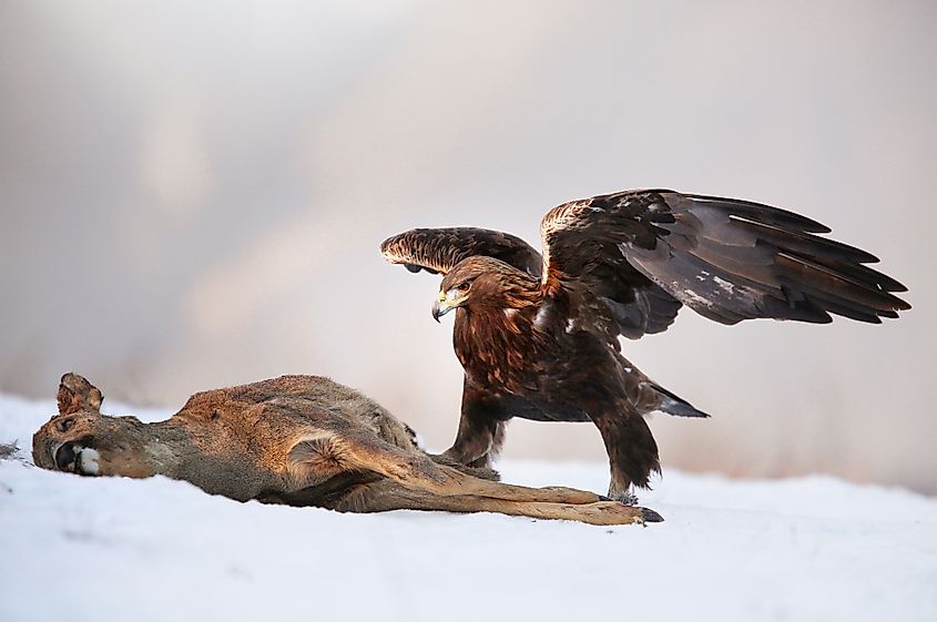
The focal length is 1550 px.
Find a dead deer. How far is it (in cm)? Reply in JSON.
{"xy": [294, 454], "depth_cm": 251.0}
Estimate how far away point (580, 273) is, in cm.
291.4
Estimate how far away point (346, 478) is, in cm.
255.0
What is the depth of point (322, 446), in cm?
250.9
